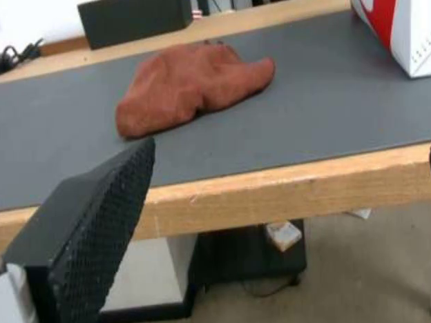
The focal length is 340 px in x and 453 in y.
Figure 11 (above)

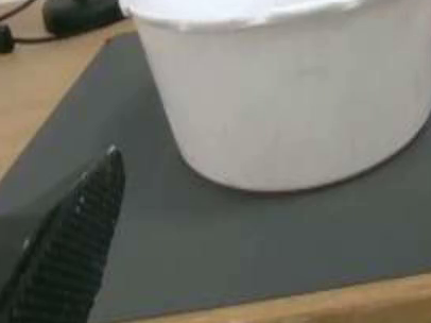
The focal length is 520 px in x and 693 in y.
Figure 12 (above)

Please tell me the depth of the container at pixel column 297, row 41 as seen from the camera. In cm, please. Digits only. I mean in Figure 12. 27.6
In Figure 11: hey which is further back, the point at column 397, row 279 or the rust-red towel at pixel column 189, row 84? point at column 397, row 279
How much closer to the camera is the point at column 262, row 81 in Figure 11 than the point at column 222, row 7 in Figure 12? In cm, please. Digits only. 13.9
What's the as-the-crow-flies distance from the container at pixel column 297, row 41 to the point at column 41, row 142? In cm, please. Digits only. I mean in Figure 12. 26.0
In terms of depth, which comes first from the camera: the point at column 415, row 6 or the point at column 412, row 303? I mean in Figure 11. point at column 415, row 6
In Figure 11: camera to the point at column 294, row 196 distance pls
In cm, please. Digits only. 20.4
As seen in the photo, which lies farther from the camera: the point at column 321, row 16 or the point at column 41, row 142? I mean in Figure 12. point at column 41, row 142
